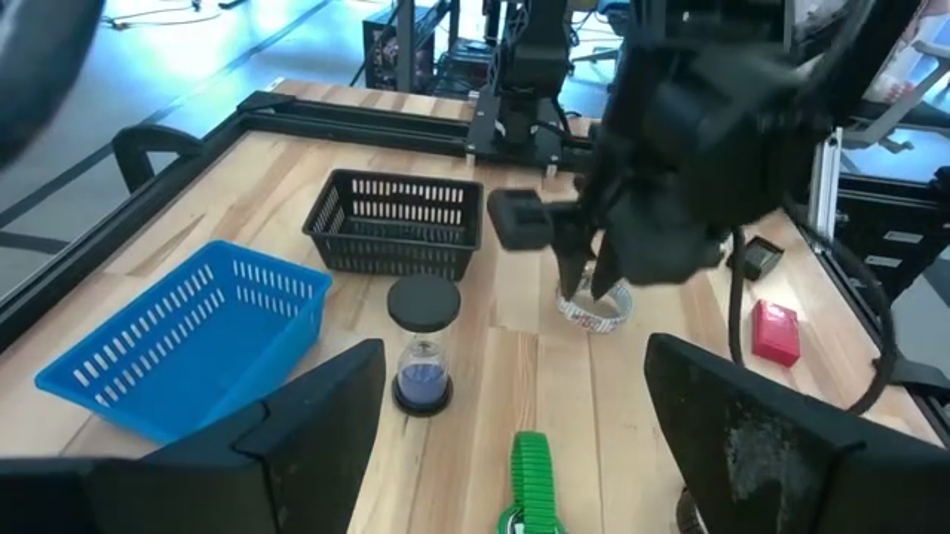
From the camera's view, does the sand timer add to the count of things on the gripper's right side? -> no
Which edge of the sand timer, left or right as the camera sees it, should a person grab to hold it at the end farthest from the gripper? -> left
